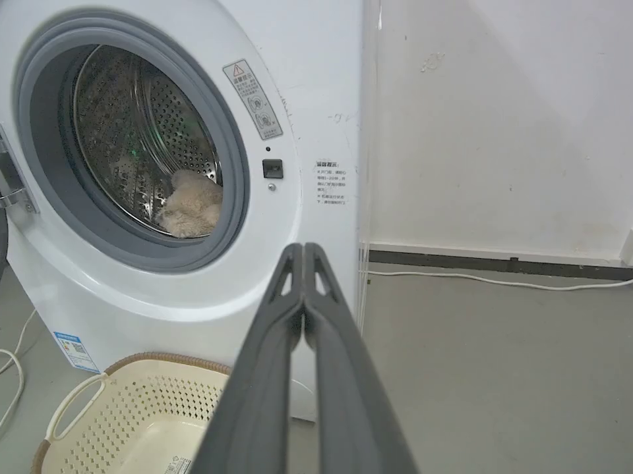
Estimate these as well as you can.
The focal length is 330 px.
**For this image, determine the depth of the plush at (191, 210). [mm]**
Around 556 mm

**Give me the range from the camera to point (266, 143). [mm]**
Around 346 mm

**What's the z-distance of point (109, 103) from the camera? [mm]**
Around 509 mm

